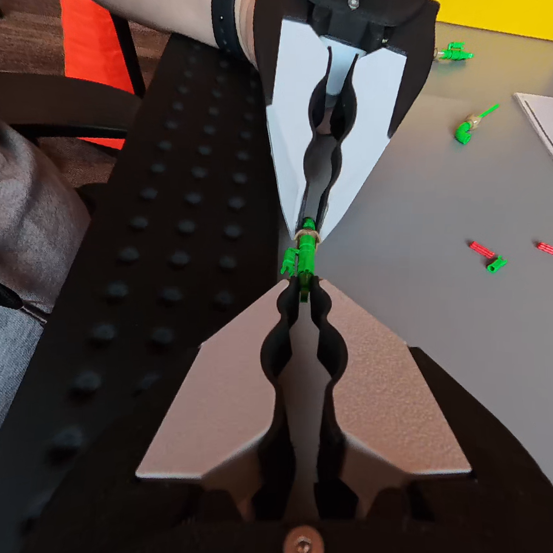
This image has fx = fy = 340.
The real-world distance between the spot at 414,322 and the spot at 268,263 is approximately 88 mm.
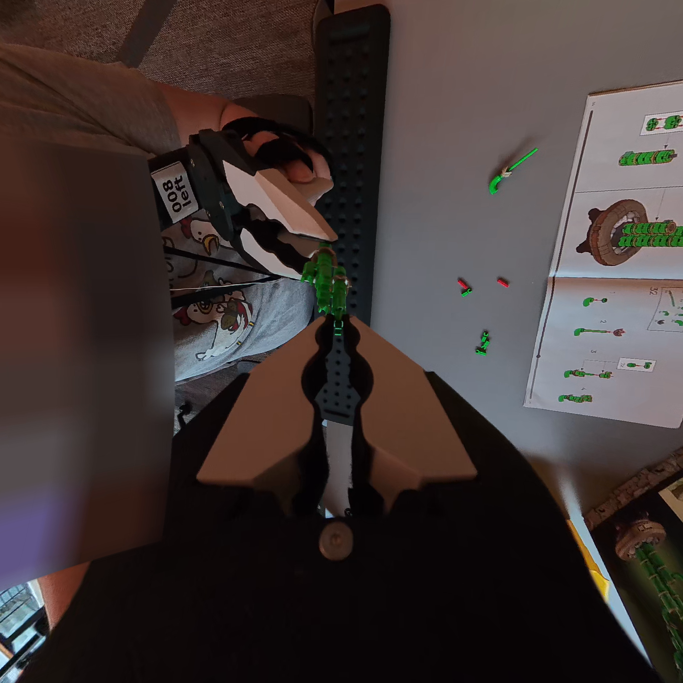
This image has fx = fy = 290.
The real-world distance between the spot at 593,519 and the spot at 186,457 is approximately 611 mm.
